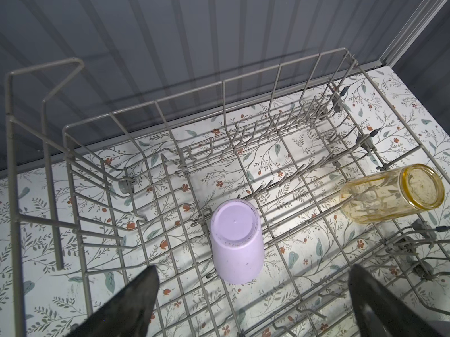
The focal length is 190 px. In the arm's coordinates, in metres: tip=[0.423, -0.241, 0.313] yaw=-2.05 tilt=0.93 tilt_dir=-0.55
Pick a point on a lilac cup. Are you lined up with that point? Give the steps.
Lilac cup: pixel (236, 233)
Going straight down, the gripper lands at: (240, 270)
Error right in the image ≈ -0.007 m
Error up in the image ≈ 0.036 m
Image right, in the arm's axes = (cos(yaw), sin(yaw)) = (cos(-2.05), sin(-2.05)) = (-0.461, -0.887)
Image up, in the arm's axes = (-sin(yaw), cos(yaw)) = (0.887, -0.461)
Move = error right × image right + error up × image up = -0.007 × (-0.461, -0.887) + 0.036 × (0.887, -0.461) = (0.035, -0.010) m
Target = tip + move = (0.423, -0.241) + (0.035, -0.010) = (0.458, -0.251) m
Length of the move = √(0.035² + (-0.010)²) = 0.036 m
Lined up (within 0.02 m)? 0.036 ≥ 0.02, so no
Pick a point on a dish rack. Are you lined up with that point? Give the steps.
Dish rack: pixel (149, 188)
Going straight down, the gripper lands at: (240, 270)
Error right in the image ≈ -0.189 m
Error up in the image ≈ 0.142 m
Image right, in the arm's axes = (cos(yaw), sin(yaw)) = (cos(-2.05), sin(-2.05)) = (-0.461, -0.887)
Image up, in the arm's axes = (-sin(yaw), cos(yaw)) = (0.887, -0.461)
Move = error right × image right + error up × image up = -0.189 × (-0.461, -0.887) + 0.142 × (0.887, -0.461) = (0.213, 0.102) m
Target = tip + move = (0.423, -0.241) + (0.213, 0.102) = (0.636, -0.139) m
Length of the move = √(0.213² + 0.102²) = 0.236 m
Lined up (within 0.02 m)? 0.236 ≥ 0.02, so no
